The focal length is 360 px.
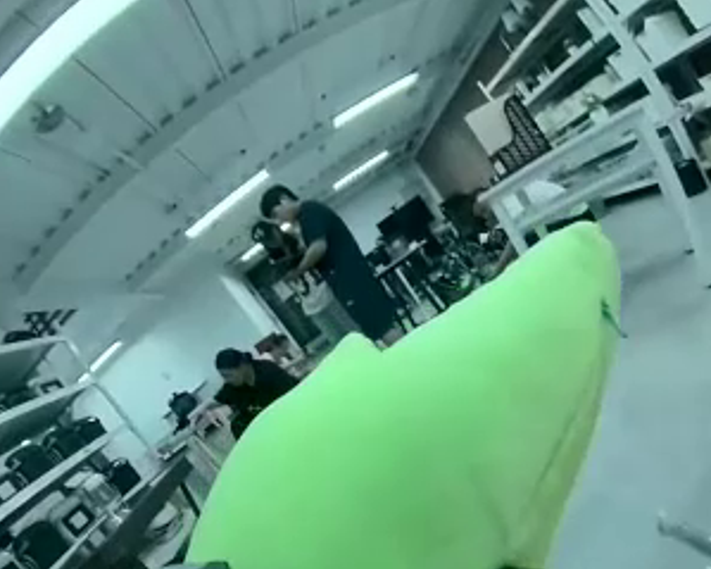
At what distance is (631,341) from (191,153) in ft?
12.918

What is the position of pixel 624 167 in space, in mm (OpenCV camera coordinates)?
(1076, -539, 1315)

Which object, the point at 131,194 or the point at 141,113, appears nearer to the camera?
the point at 141,113

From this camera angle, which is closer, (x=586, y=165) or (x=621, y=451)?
(x=621, y=451)

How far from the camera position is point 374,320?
2225 mm

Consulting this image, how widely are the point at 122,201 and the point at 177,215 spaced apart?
109.4 cm

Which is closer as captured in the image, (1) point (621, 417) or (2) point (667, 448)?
(2) point (667, 448)

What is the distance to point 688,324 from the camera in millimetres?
1053

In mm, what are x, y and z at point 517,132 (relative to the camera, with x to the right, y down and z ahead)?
(687, -691, 1527)

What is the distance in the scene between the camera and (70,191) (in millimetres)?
2621

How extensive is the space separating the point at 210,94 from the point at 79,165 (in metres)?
1.188

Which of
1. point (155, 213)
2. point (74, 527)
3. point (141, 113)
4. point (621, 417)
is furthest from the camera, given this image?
point (155, 213)

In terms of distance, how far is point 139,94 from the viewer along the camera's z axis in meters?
2.404

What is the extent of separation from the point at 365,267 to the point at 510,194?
0.993m

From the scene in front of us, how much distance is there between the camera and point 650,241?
1.992m

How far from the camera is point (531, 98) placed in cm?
357.6

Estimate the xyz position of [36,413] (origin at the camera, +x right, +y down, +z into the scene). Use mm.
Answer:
(-1970, 644, 1678)

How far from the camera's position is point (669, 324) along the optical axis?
113.7 centimetres

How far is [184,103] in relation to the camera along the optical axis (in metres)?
2.864

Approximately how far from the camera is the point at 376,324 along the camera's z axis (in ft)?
7.304

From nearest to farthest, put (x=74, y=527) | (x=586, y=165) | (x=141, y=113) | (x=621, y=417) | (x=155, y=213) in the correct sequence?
(x=621, y=417) → (x=74, y=527) → (x=141, y=113) → (x=586, y=165) → (x=155, y=213)

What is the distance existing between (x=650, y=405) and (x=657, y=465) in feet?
0.814

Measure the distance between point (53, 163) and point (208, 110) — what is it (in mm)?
1270
